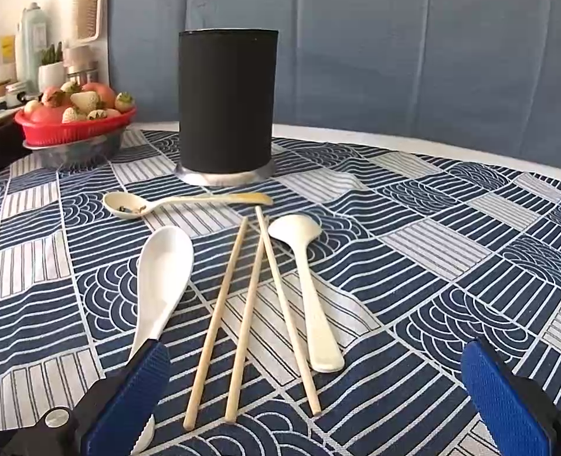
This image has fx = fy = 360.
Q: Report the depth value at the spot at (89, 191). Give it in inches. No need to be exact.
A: Maybe 14in.
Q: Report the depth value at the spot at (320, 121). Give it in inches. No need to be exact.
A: Maybe 23in.
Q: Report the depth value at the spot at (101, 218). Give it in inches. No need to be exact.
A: Maybe 12in.
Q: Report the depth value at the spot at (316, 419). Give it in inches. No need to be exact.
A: Maybe 6in.
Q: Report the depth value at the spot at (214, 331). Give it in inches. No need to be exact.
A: Maybe 7in.
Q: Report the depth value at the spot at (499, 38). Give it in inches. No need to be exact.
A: Maybe 17in.
